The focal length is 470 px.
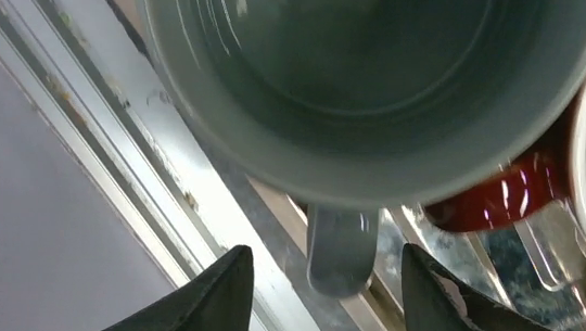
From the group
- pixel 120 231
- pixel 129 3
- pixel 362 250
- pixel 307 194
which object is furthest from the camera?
pixel 120 231

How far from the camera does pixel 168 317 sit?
9.0cm

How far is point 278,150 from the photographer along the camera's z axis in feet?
0.361

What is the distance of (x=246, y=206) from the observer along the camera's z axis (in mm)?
205

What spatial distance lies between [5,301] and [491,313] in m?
0.181

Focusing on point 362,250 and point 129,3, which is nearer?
point 362,250

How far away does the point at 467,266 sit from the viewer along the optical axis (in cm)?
20.9

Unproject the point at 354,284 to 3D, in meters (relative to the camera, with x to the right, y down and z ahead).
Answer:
(0.017, 0.034, 0.130)

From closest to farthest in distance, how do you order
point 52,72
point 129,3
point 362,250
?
1. point 362,250
2. point 129,3
3. point 52,72

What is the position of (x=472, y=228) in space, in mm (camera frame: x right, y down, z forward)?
(46, 16, 117)

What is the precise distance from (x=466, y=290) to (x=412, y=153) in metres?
0.035

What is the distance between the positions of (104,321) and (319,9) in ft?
0.573

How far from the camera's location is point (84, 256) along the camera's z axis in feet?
0.768

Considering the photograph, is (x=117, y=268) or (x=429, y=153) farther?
(x=117, y=268)

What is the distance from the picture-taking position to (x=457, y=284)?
0.104 meters

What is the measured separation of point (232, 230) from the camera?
21.9 centimetres

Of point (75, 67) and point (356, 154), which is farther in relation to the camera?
point (75, 67)

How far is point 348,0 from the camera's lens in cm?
16.4

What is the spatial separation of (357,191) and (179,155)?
0.121m

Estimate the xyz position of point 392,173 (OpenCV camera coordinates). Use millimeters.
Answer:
(23, 2, 109)

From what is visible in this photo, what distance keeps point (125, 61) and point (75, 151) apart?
84 mm

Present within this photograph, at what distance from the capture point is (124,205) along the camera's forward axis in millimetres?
267
